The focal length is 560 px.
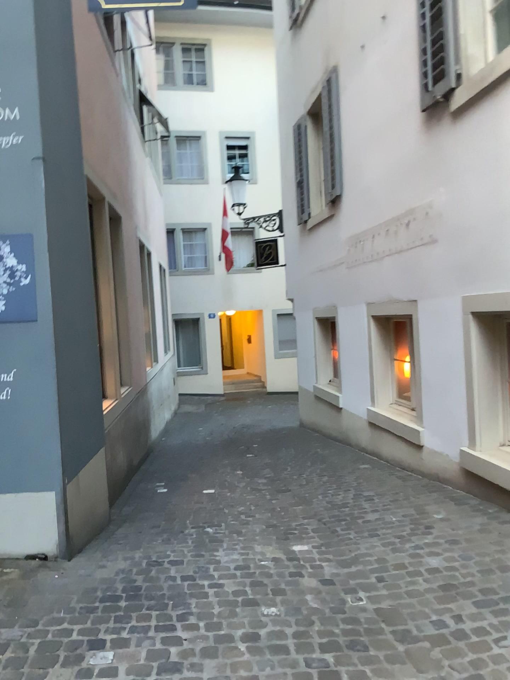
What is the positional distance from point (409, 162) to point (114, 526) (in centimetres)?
384

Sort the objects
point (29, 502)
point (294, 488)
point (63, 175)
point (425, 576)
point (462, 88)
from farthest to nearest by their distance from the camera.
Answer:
point (294, 488) > point (462, 88) > point (63, 175) > point (29, 502) > point (425, 576)

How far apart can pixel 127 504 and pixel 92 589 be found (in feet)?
5.77

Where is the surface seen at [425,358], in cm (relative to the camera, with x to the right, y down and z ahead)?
(151, 23, 496)

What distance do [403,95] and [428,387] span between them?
2579mm

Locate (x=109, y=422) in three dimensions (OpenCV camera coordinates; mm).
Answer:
(-1207, 748, 4691)

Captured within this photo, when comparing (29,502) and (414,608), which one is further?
(29,502)

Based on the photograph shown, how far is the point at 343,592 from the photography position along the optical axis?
110 inches

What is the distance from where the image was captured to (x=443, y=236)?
14.7 ft

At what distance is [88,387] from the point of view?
388 cm

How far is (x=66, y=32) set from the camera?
3865 millimetres

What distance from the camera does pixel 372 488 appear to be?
4.73 m

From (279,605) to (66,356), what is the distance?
6.13ft

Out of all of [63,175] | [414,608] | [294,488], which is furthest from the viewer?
[294,488]

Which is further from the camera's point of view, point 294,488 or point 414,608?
point 294,488

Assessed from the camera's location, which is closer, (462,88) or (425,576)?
(425,576)

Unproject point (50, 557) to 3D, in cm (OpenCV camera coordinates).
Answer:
(-116, 128, 321)

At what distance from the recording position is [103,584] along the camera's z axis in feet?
9.47

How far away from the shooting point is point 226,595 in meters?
2.77

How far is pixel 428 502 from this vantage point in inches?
163

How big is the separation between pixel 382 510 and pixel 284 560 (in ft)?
3.77

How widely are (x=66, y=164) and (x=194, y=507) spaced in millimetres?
2686

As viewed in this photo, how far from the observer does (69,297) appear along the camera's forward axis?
358 cm
